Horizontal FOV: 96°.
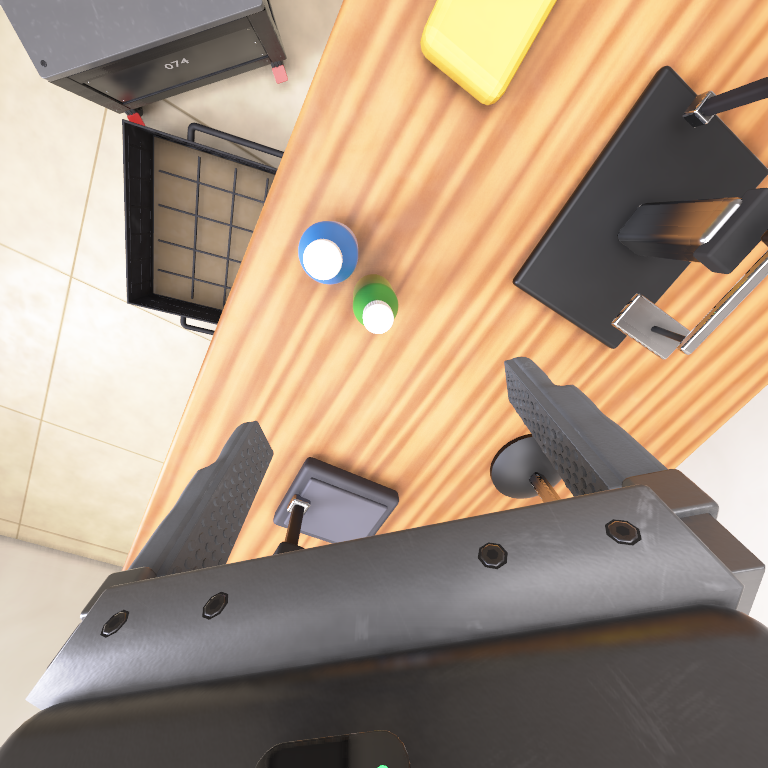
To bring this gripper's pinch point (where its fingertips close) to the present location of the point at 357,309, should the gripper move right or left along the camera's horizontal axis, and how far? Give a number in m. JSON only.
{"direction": "left", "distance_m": 0.025}

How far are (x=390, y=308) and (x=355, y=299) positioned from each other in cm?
4.9

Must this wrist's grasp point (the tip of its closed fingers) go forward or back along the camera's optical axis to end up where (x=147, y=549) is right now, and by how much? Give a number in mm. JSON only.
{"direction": "back", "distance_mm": 56}

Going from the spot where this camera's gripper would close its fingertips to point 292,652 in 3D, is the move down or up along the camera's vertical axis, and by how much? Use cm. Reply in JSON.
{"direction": "down", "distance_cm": 2.9}

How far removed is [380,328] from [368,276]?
107mm

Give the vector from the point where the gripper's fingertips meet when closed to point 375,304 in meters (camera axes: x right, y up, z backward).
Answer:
(-0.006, 0.082, -0.150)

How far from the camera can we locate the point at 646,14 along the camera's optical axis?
325mm

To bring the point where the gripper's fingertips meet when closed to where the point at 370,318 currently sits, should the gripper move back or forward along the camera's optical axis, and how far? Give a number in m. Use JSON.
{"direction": "forward", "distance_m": 0.155}

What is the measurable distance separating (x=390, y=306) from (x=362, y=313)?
0.093ft

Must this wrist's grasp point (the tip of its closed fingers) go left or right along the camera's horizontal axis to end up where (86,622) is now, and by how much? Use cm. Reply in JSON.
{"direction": "left", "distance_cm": 5.7}

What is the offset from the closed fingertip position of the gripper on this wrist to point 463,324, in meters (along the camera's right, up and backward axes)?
(0.104, 0.088, -0.288)

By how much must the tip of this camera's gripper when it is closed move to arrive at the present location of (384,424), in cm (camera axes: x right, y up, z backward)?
(0.2, -4.7, -34.5)

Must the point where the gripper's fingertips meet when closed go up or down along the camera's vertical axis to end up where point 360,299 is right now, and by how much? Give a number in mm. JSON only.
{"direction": "up", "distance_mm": 95}

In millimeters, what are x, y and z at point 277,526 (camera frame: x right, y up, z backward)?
(-177, -237, -569)

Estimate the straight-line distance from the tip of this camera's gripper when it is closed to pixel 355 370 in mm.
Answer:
309

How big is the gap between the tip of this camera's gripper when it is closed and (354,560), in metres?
0.094

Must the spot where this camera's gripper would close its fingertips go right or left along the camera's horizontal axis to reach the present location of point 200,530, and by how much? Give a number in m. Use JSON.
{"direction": "left", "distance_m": 0.055}

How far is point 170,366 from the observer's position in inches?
49.06

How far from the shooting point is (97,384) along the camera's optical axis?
1.256m

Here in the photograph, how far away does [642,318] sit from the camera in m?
0.317
